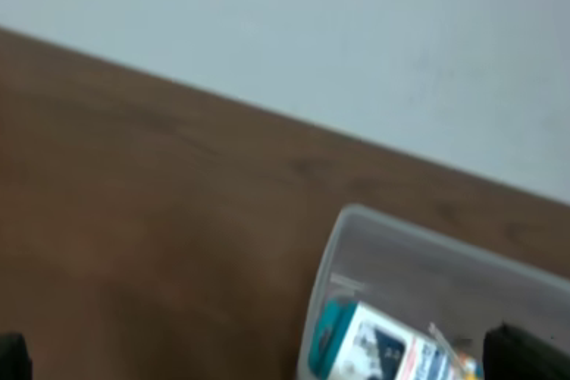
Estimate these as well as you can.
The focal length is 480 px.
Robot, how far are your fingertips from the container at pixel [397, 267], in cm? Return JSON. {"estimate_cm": 39.8}
